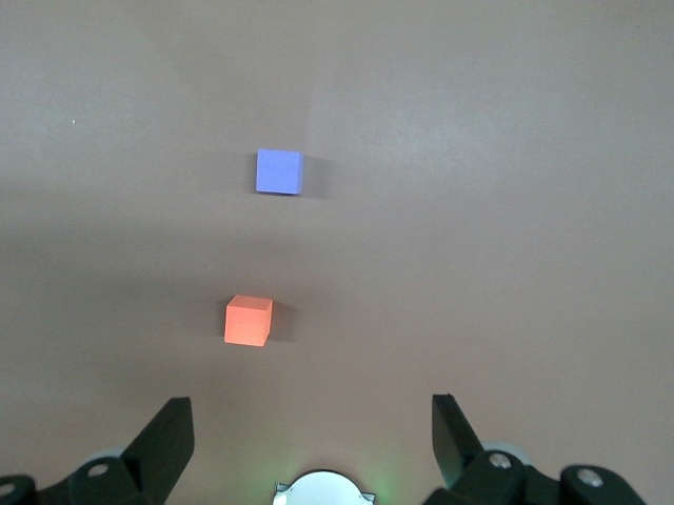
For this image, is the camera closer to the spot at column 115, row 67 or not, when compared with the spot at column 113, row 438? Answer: yes
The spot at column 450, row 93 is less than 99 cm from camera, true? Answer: yes
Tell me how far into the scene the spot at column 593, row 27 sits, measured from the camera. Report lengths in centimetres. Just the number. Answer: 59.1
